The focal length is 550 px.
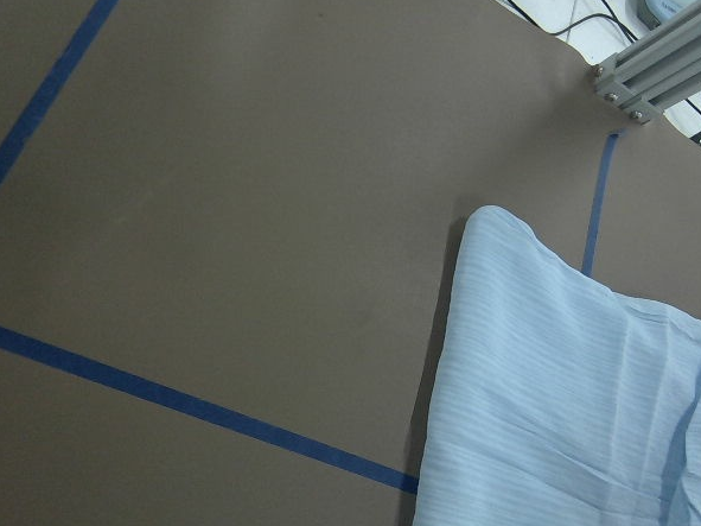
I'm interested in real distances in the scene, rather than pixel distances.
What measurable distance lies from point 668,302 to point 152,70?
17.84 inches

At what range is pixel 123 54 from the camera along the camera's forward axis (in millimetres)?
339

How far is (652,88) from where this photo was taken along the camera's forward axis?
48.2cm

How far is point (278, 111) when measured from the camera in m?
0.372

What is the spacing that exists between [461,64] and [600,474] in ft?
1.096

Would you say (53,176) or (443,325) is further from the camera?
(443,325)

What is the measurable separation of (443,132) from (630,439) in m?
0.278

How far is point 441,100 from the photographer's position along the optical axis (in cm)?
43.3

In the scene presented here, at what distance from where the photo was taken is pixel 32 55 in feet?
1.042

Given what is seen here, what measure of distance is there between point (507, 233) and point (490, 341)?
0.081 metres

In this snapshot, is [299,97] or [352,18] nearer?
[299,97]

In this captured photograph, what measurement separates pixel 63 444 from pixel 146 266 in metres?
0.101

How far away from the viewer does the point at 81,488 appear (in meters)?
0.276

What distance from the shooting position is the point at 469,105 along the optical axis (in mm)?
443

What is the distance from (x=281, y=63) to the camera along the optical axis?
382mm

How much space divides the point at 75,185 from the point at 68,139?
28mm

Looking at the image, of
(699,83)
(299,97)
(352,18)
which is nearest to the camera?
(299,97)

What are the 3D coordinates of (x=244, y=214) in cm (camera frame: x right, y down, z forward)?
(-6.6, -3.0, 34.5)

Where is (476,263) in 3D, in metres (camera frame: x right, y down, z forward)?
(0.090, 0.000, 0.395)

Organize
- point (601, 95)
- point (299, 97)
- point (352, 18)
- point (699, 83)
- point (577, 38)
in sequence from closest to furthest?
1. point (299, 97)
2. point (352, 18)
3. point (699, 83)
4. point (601, 95)
5. point (577, 38)

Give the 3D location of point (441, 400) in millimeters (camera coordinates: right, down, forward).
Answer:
(60, 91, 363)

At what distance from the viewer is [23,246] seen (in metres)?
0.292

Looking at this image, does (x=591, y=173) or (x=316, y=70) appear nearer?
(x=316, y=70)
